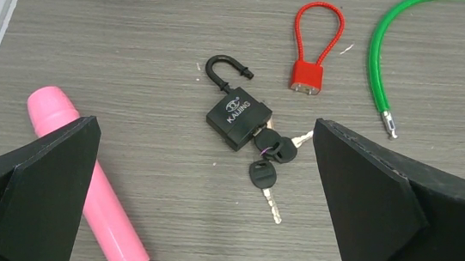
Would a rule saying the gripper must be to the right of the key @ x=261, y=171, in the camera's view, be satisfied?
no
Which of the padlock or the key @ x=261, y=171 leaves more empty space between itself and the bottom of the image?
the padlock
